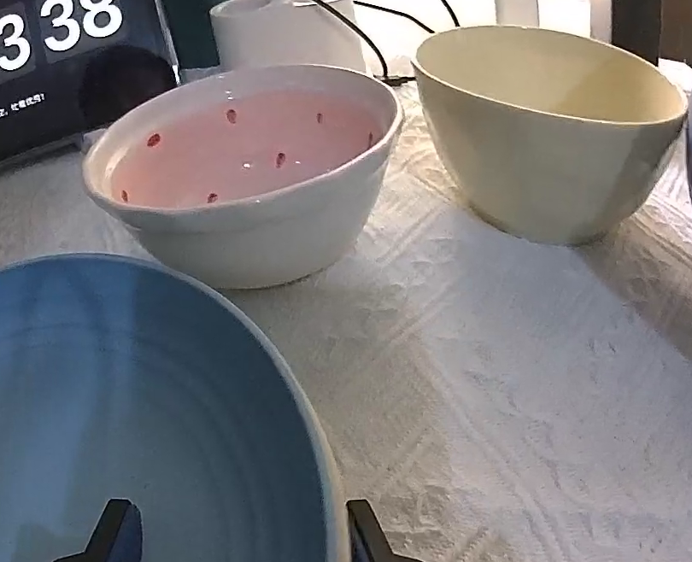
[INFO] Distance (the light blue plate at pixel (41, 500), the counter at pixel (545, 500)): 148 millimeters.
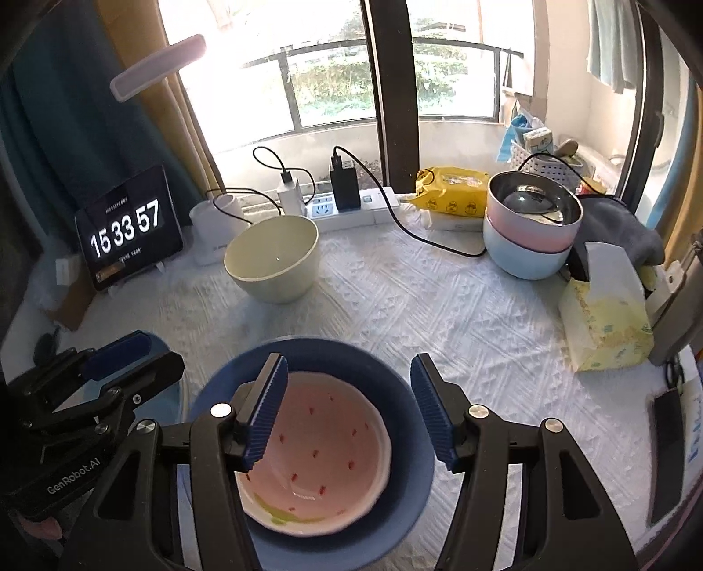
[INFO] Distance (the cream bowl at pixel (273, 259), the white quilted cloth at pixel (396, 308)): 179 millimeters.
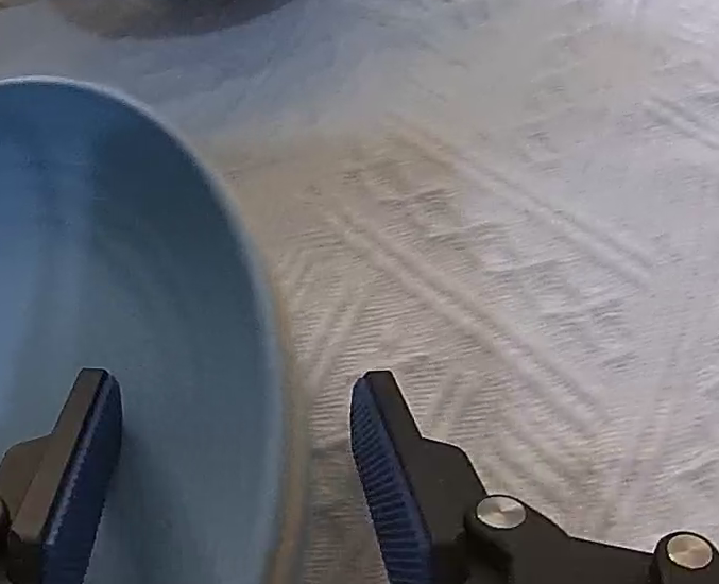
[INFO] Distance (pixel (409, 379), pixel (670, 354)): 57 millimeters.
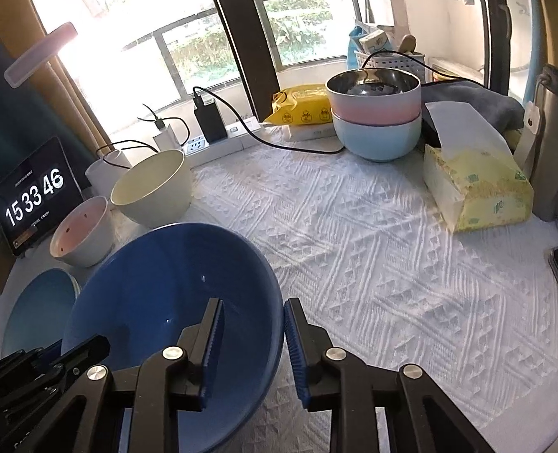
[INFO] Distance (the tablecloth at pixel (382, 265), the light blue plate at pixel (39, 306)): 445 millimeters.
